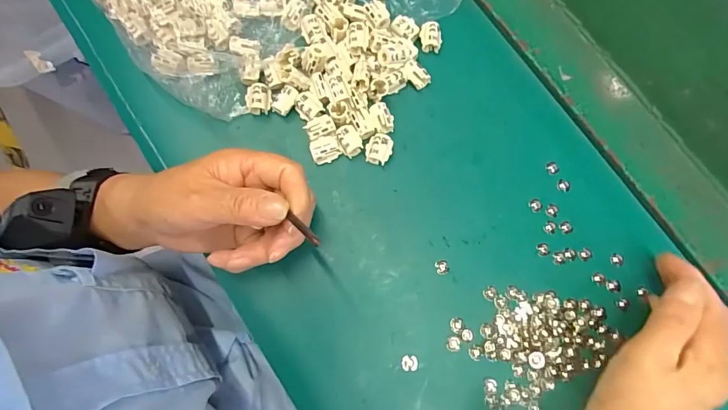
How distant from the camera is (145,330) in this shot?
0.279m

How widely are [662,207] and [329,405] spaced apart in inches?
11.52

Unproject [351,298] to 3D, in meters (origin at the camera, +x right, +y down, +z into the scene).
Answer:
(-0.009, 0.070, 0.315)

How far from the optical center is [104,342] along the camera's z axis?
0.805ft

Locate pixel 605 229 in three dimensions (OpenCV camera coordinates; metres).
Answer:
(0.190, 0.020, 0.331)

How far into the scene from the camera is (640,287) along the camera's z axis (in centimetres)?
32.2

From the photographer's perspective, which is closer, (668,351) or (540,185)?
(668,351)

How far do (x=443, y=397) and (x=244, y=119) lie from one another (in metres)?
0.260

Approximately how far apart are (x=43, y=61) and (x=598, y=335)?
0.898 meters

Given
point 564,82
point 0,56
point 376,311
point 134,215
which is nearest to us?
point 134,215

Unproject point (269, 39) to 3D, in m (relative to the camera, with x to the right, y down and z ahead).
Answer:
(-0.077, -0.134, 0.342)

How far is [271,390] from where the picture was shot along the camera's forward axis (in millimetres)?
431

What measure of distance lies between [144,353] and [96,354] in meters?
0.032

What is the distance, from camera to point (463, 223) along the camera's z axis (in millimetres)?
327

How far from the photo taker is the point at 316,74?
337 mm

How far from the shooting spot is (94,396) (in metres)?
0.218

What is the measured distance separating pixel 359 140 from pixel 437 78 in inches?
3.59

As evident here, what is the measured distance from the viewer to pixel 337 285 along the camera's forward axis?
0.317 metres

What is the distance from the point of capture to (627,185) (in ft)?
1.090

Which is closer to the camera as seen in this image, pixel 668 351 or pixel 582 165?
pixel 668 351

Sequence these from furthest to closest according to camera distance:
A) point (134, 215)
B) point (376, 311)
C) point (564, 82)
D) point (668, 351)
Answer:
point (564, 82) → point (376, 311) → point (134, 215) → point (668, 351)

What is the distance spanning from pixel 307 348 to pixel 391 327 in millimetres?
64
